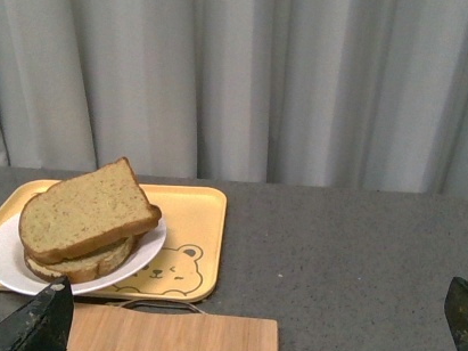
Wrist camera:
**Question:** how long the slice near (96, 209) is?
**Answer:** 13.8 cm or so.

